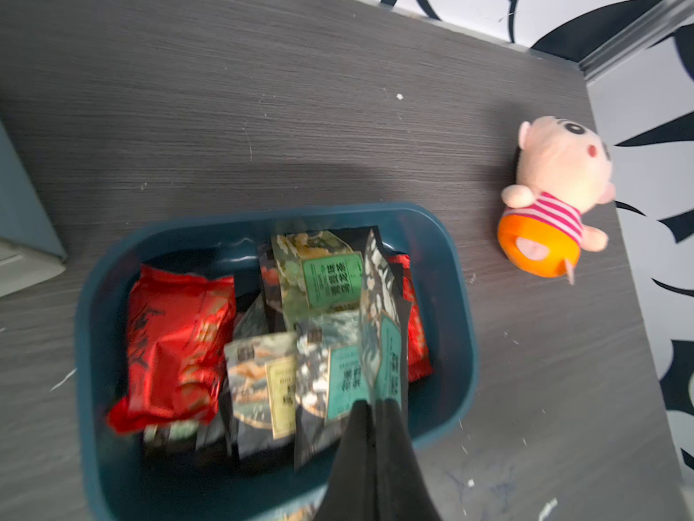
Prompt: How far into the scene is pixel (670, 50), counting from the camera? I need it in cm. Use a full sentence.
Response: In camera coordinates, pixel (670, 50) has a depth of 42.4 centimeters.

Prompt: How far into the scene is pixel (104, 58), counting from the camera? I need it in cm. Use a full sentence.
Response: In camera coordinates, pixel (104, 58) has a depth of 23.7 centimeters.

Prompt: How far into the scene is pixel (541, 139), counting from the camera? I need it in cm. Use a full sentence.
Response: In camera coordinates, pixel (541, 139) has a depth of 31.3 centimeters.

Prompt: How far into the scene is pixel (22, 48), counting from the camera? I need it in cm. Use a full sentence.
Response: In camera coordinates, pixel (22, 48) has a depth of 22.0 centimeters.

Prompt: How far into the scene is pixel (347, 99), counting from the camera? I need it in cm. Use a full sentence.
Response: In camera coordinates, pixel (347, 99) has a depth of 30.8 centimeters.

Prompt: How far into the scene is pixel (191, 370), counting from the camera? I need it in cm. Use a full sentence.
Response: In camera coordinates, pixel (191, 370) has a depth of 17.9 centimeters.

